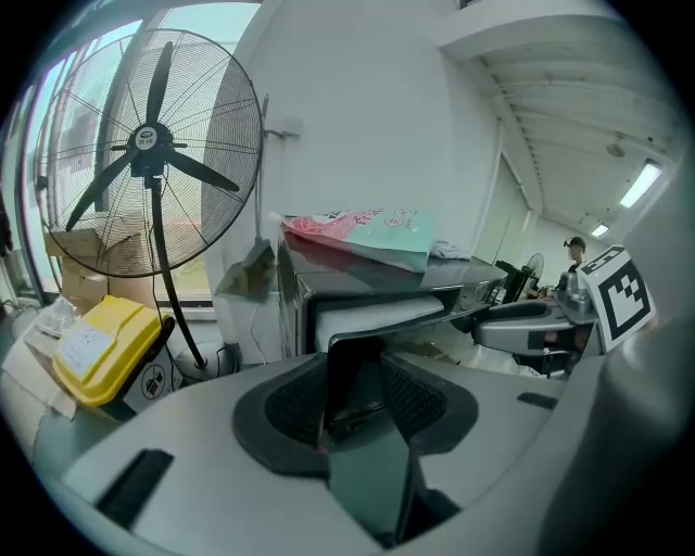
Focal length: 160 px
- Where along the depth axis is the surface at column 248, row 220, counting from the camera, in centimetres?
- 62.4 centimetres
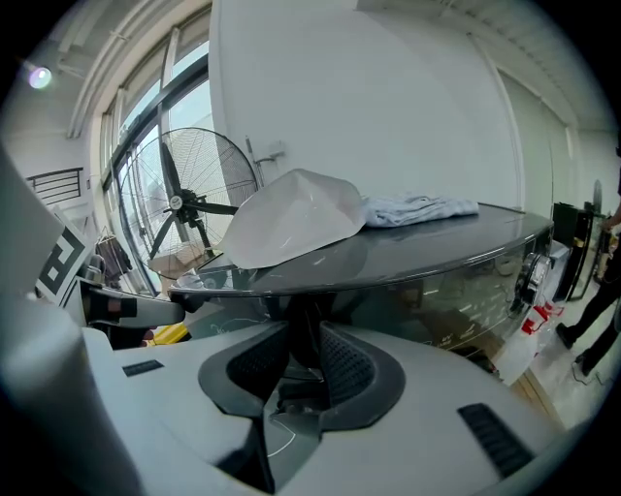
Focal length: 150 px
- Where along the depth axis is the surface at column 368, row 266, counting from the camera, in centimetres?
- 10.9 centimetres
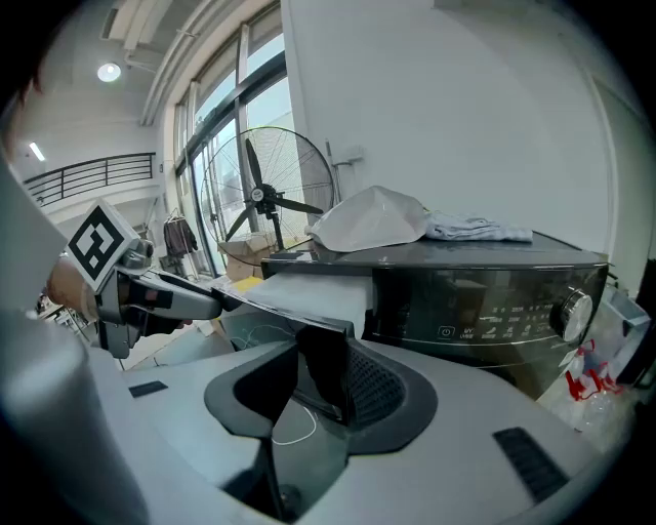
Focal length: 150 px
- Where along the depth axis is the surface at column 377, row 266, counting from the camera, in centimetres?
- 16.3 centimetres
